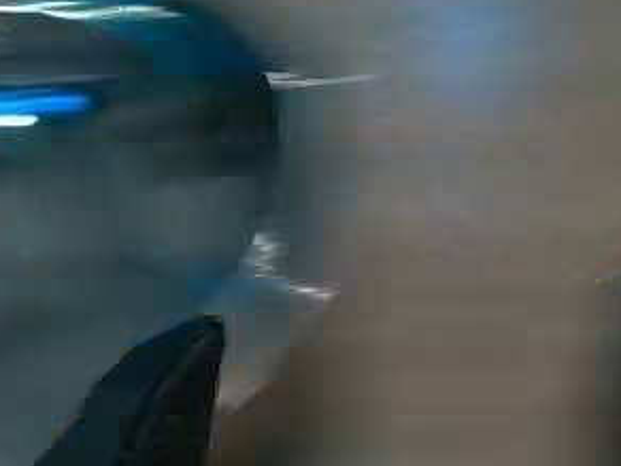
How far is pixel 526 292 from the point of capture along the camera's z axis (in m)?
0.217

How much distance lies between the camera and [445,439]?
19.3 cm

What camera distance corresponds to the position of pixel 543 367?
0.201m

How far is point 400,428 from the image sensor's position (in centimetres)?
19.6

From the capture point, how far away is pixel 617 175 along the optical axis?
0.245 meters

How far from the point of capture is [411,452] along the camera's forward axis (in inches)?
7.55

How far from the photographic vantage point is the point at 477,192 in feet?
0.809
